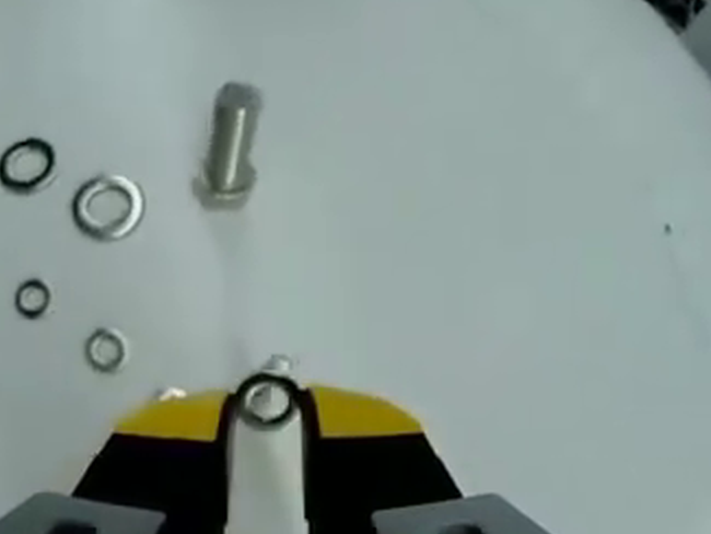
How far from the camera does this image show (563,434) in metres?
0.239

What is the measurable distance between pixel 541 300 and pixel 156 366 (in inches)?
8.57

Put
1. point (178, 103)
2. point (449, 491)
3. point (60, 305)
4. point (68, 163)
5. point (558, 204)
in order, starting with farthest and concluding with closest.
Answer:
point (558, 204), point (178, 103), point (68, 163), point (60, 305), point (449, 491)

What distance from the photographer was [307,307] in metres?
0.221

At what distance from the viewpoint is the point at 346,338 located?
22.1 centimetres

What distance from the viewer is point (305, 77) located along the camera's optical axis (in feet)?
0.939

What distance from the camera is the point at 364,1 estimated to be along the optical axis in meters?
0.353

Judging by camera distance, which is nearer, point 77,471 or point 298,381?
point 77,471

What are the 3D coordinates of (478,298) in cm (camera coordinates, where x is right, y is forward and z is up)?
(6.9, 25.6, -1.9)

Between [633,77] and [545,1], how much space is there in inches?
5.97

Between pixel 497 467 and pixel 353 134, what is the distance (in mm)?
209

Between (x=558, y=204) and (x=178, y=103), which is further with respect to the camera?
(x=558, y=204)

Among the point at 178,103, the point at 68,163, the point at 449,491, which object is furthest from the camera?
the point at 178,103

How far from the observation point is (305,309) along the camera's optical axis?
22.0 centimetres

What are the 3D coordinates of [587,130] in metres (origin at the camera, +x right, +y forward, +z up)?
(0.219, 0.378, 0.112)

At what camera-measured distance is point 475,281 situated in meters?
0.261

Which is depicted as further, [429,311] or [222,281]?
[429,311]

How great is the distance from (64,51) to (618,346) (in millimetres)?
420

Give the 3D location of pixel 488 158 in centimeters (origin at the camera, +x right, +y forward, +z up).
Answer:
(9.5, 30.9, 7.1)

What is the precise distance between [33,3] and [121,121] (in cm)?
15.2

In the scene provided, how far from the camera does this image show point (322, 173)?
25.7 centimetres

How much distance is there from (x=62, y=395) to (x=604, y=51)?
0.643 metres

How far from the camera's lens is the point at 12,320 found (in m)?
0.166
